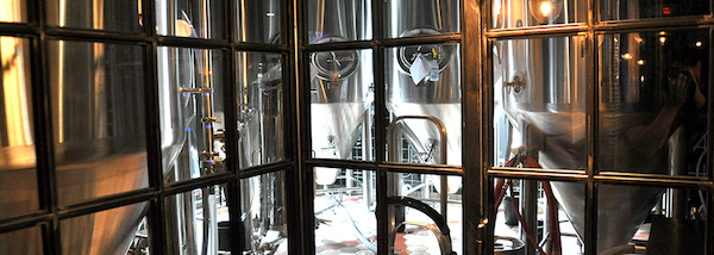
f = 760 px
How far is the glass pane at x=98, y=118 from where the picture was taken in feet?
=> 6.2
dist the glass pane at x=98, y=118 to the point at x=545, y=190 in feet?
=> 4.1
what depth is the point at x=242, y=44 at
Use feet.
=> 7.5
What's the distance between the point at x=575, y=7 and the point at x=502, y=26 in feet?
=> 0.7
